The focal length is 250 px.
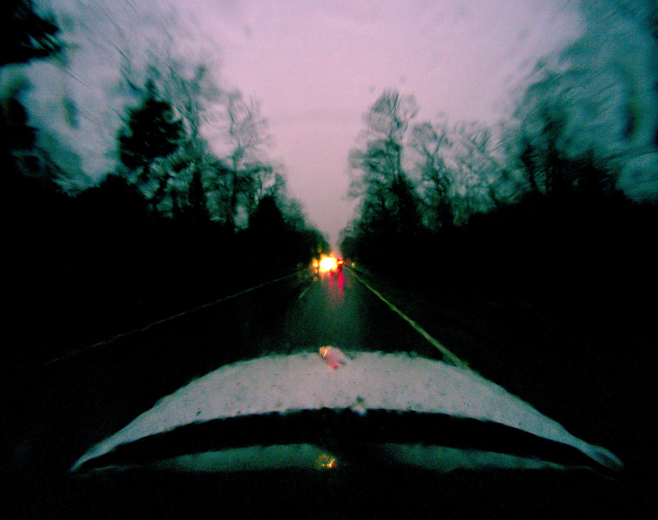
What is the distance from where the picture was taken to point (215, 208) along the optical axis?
2814 cm

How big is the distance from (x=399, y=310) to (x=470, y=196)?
1330cm

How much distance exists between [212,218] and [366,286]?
53.7 feet

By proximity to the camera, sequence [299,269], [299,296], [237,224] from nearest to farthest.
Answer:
[299,296] < [237,224] < [299,269]

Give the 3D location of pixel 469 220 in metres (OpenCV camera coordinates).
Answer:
(9.01, -2.50, 16.29)

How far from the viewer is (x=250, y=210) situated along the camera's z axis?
29.6m

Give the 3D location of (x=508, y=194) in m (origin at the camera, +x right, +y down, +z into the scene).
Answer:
(10.40, -3.74, 14.66)

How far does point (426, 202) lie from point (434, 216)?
1552 millimetres

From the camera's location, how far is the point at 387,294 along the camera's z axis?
10680 millimetres

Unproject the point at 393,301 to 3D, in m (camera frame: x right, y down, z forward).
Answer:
(2.18, 1.56, 8.97)

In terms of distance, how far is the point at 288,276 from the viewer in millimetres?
24800

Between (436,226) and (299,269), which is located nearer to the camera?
(436,226)

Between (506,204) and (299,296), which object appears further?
(506,204)

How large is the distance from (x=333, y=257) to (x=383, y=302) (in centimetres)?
2118

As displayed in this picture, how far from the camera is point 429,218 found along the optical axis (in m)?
22.8

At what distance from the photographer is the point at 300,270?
37885 mm

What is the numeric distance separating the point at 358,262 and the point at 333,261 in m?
8.36

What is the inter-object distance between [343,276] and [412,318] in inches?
924

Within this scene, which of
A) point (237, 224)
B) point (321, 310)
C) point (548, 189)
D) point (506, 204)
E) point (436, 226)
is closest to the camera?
point (321, 310)

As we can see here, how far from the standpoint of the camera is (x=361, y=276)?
898 inches

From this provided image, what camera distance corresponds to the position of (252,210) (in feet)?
96.7

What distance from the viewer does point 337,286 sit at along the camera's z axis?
30.0 metres

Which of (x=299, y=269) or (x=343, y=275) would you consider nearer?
(x=343, y=275)
